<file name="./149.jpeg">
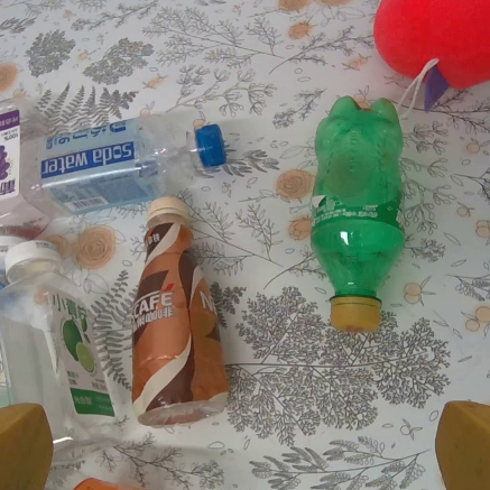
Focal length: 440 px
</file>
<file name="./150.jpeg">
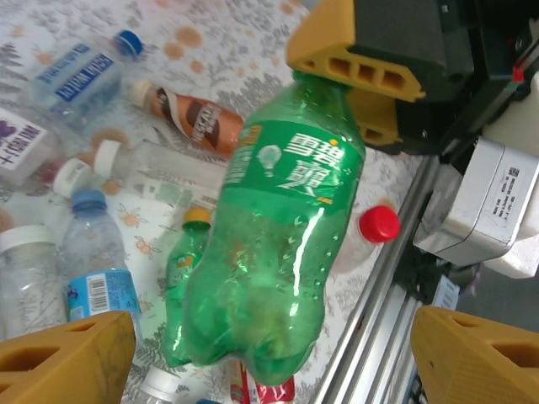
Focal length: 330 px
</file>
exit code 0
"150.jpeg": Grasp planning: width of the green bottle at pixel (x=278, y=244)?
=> Maybe 5.4 cm.
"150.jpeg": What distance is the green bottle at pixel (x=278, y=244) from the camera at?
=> Approximately 12.5 cm.
